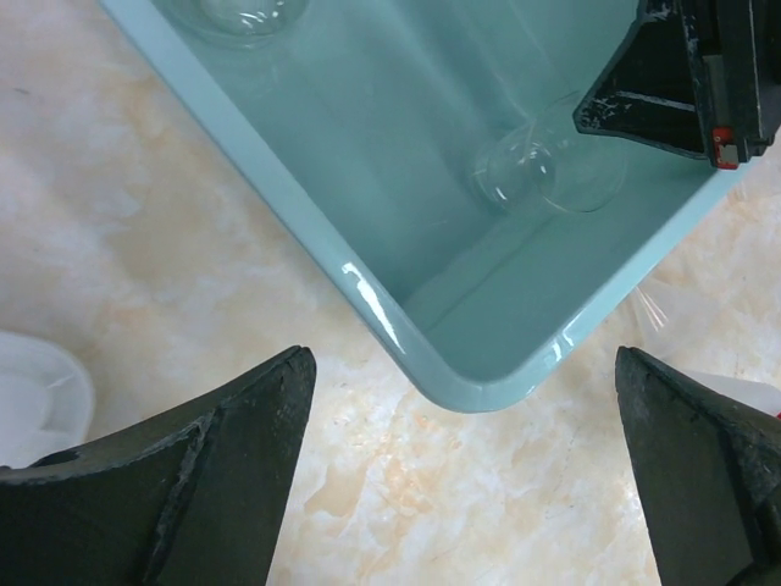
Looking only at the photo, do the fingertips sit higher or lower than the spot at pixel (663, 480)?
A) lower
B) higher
B

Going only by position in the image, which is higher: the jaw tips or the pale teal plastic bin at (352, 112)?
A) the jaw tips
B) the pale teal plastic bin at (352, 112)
B

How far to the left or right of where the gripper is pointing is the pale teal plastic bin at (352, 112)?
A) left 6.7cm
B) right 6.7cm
A

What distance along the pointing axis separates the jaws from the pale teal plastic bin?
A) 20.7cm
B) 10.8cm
A

